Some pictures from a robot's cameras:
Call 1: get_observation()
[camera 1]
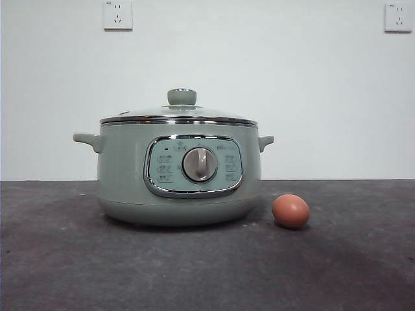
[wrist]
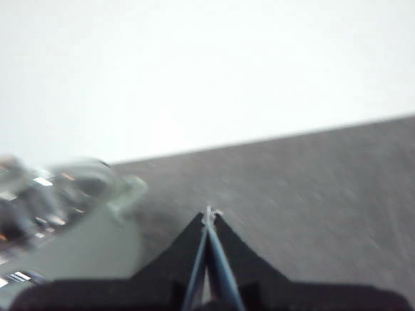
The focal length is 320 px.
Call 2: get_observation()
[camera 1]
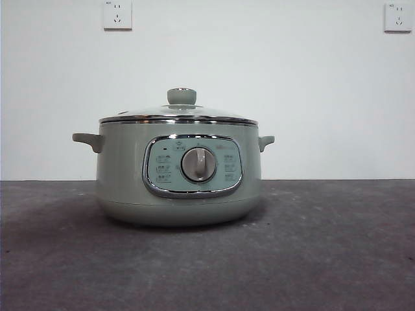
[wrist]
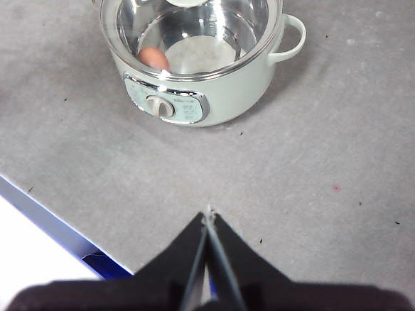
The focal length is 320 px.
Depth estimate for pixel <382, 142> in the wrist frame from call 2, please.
It's about 48 centimeters away.
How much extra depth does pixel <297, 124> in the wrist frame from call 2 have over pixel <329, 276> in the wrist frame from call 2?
About 9 centimeters.
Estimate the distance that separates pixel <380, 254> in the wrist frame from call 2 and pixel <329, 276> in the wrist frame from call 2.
roughly 7 centimeters
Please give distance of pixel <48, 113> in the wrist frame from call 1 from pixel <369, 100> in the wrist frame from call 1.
I get 78 centimeters.
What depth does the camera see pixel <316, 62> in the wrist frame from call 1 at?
About 70 centimeters.
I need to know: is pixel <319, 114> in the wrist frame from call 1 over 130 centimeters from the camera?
No.
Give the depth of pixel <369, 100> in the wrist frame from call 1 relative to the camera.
It's about 71 centimeters away.
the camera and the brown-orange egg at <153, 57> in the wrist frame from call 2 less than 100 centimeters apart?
Yes.
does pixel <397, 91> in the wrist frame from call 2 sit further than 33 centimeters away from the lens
Yes.
